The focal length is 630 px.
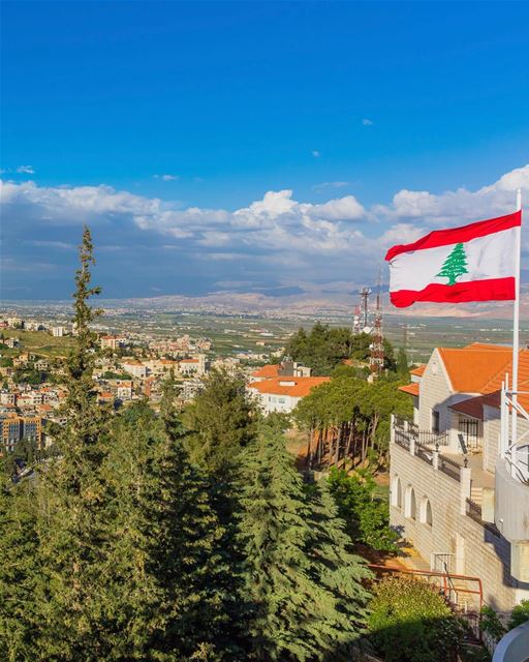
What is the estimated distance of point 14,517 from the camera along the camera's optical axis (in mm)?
13562

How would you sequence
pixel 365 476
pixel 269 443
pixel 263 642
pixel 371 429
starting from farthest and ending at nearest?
1. pixel 371 429
2. pixel 365 476
3. pixel 269 443
4. pixel 263 642

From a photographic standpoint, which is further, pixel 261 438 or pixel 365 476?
pixel 365 476

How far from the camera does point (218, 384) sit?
26.3 metres

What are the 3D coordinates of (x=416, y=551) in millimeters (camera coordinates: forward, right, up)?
(17969, 4324, -6259)

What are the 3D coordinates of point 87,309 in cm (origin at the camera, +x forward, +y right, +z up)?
(1418, -397, 47)

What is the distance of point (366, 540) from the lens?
54.1ft

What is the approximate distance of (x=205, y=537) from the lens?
37.6 feet

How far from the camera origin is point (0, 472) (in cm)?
1655

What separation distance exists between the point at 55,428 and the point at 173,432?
2.63m

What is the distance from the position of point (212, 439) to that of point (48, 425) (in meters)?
10.8

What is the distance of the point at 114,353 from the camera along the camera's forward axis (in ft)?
47.0

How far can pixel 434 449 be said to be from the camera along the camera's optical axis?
18266 mm

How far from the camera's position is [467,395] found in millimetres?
19281

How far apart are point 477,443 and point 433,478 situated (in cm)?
318

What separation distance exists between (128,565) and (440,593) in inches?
261

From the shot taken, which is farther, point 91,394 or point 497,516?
point 91,394

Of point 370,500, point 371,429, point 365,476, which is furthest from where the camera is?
point 371,429

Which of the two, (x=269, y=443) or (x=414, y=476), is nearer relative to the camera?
(x=269, y=443)

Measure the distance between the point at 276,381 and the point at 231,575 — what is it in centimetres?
6129

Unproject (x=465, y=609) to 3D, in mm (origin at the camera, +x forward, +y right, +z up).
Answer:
(13031, 4135, -5730)

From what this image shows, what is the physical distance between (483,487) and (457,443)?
16.5 ft

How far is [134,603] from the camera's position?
30.6 ft
